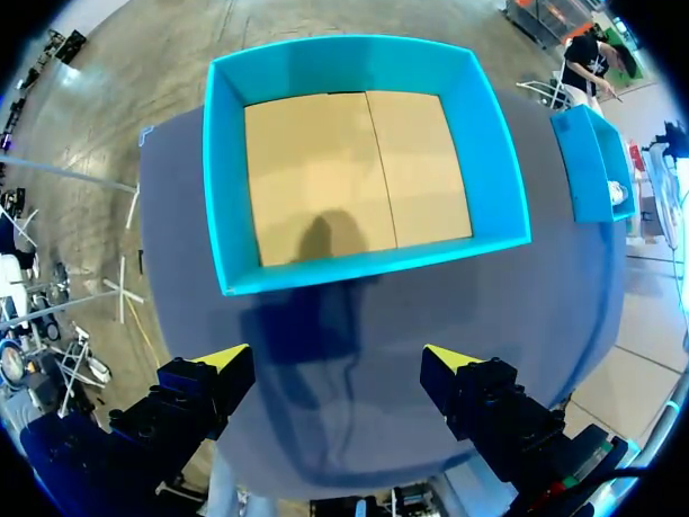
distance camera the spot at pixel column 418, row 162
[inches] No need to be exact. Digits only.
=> 14
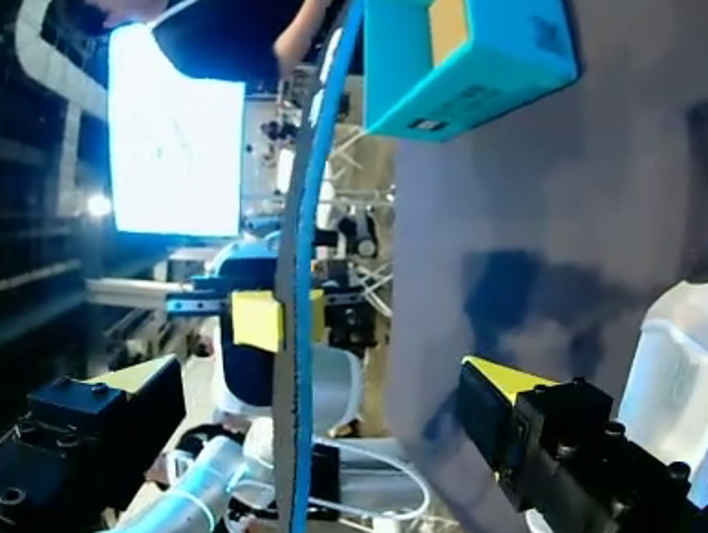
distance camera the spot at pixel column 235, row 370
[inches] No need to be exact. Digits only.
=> 10
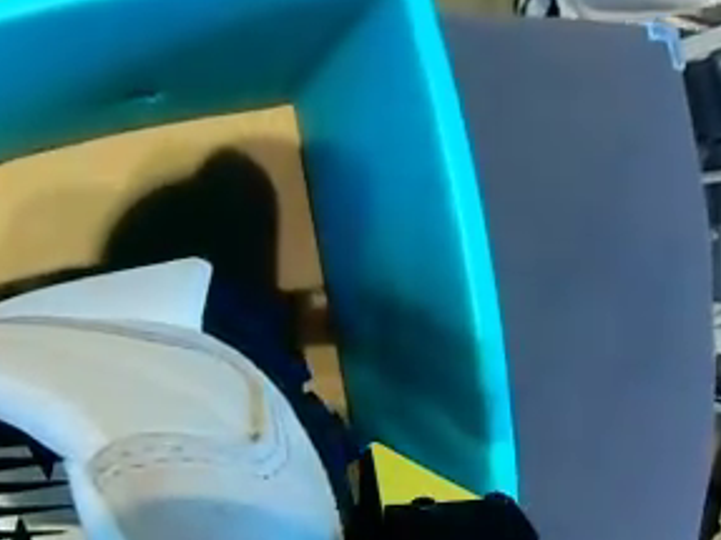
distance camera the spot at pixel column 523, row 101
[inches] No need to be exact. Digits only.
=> 12
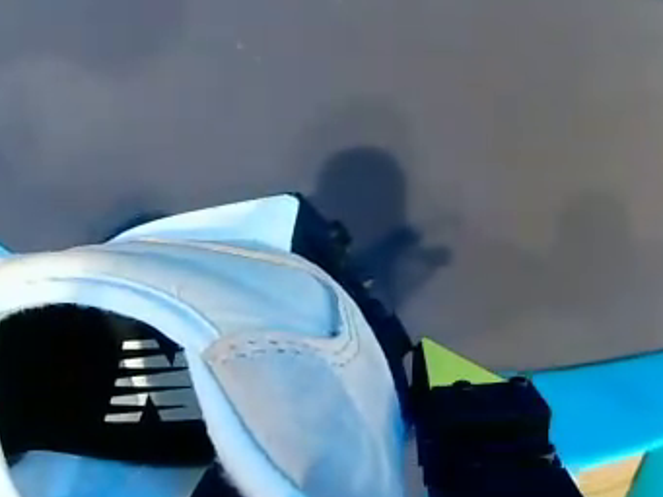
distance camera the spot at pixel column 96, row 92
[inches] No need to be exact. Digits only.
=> 12
